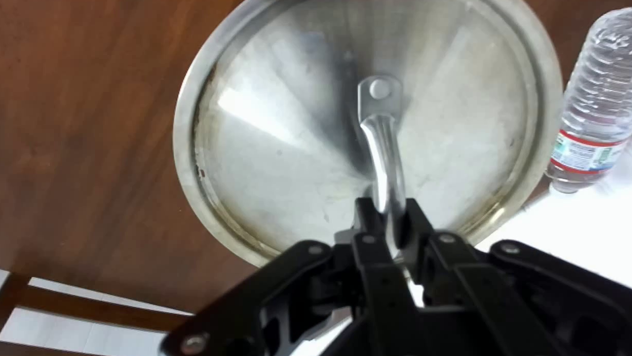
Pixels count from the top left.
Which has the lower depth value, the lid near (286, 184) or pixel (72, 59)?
The lid near (286, 184).
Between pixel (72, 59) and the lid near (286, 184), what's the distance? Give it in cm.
24.6 centimetres.
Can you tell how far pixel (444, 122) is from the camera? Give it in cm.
17.9 centimetres.
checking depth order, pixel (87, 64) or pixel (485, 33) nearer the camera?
Pixel (485, 33).
